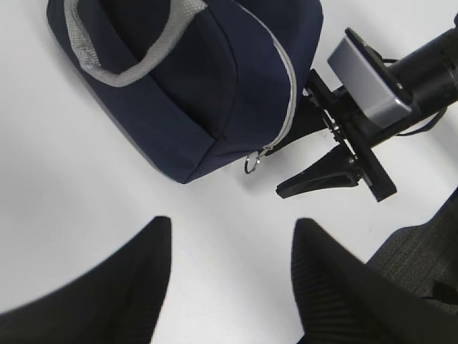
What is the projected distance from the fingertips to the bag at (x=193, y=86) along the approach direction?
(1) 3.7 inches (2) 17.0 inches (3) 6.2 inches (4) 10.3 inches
3
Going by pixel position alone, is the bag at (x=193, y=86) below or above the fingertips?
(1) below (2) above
2
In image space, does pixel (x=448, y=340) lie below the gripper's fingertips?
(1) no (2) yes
2
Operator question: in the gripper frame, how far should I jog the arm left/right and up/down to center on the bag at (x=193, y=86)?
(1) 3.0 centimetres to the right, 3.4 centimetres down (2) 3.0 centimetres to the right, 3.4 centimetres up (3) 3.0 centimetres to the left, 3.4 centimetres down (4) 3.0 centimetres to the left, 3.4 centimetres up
4
